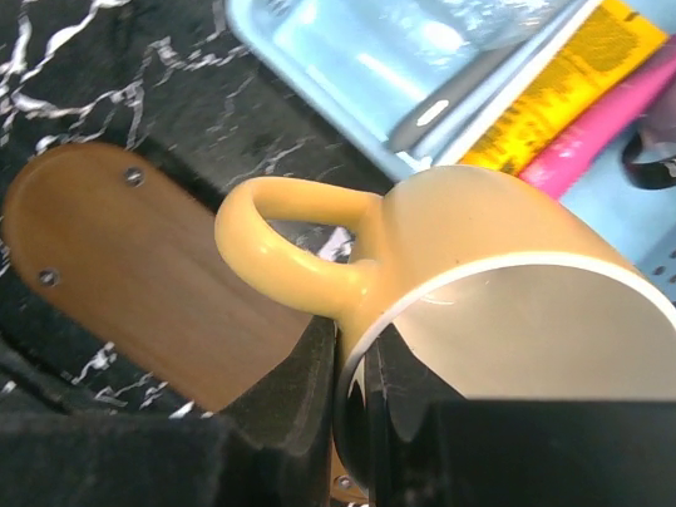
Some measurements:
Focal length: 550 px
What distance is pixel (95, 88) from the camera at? 31.6cm
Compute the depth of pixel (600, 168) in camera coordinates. 33.3cm
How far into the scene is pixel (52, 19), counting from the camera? 30.5cm
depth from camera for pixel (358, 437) 10.9cm
